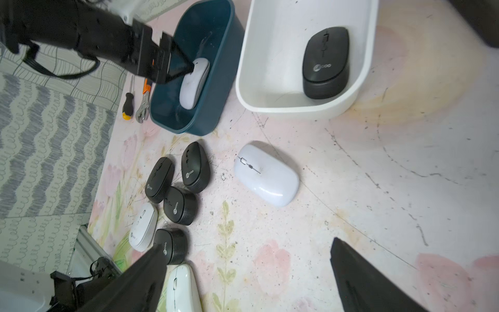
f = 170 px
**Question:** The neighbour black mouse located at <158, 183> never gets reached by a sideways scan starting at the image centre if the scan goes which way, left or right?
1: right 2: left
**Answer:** 1

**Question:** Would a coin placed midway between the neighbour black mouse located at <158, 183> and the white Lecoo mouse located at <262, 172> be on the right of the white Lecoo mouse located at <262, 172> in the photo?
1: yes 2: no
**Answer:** 2

